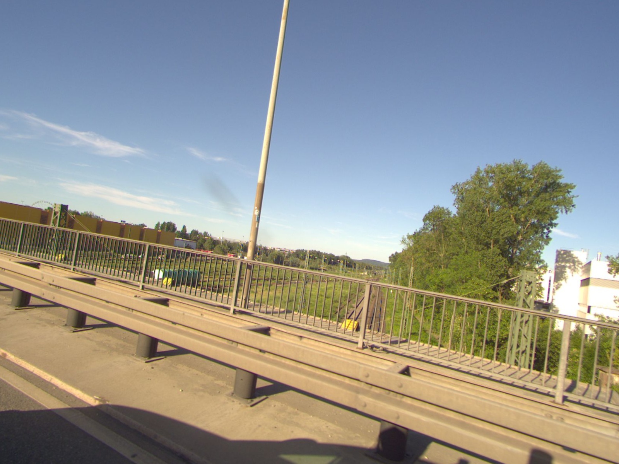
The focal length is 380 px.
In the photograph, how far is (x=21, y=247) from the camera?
10348 millimetres

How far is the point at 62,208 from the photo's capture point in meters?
15.4

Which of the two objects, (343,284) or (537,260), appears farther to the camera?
(537,260)

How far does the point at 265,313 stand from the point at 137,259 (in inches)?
2149

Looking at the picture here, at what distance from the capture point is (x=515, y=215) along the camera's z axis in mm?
79003

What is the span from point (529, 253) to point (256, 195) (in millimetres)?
86685

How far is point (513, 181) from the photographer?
3067 inches

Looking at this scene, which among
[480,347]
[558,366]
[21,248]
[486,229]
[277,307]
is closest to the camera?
[21,248]

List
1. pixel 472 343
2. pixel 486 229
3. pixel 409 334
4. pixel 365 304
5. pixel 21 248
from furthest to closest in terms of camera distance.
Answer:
pixel 486 229 → pixel 409 334 → pixel 472 343 → pixel 21 248 → pixel 365 304

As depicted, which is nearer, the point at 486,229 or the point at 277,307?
the point at 277,307

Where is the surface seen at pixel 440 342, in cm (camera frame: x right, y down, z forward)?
(2428, 1976, 7075)

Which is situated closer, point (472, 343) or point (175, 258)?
point (175, 258)

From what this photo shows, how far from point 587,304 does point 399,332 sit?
4422cm

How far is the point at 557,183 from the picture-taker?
8058 cm

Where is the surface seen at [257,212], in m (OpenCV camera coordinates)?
(-0.99, -0.35, 7.22)

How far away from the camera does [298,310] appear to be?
6359cm

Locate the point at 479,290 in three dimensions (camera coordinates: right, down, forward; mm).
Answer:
(18081, 6084, 40690)

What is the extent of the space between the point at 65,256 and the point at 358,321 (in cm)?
6672

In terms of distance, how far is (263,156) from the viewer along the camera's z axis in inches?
288

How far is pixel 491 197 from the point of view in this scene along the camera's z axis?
77238 mm

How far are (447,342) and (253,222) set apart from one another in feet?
210

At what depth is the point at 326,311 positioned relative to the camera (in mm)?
76911

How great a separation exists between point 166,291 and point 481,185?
270ft
